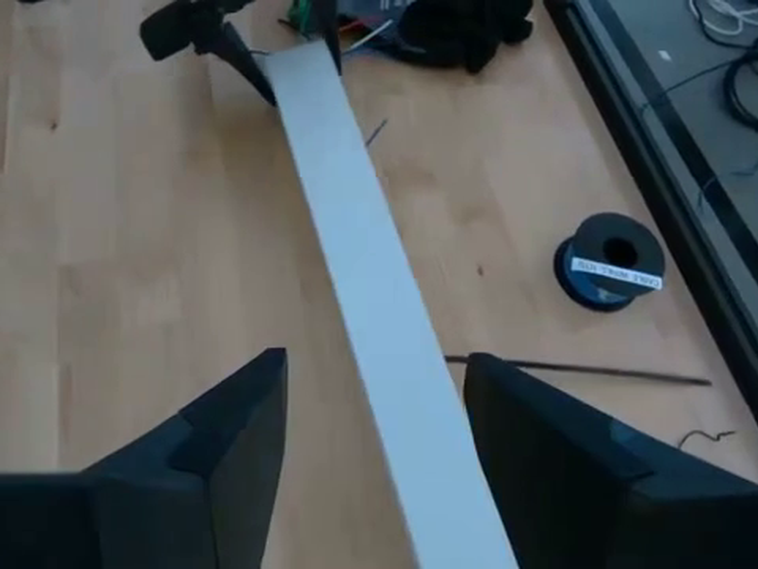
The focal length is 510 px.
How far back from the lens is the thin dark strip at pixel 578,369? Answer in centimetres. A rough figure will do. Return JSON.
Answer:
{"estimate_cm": 39}
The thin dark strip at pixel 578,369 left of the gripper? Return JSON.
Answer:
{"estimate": false}
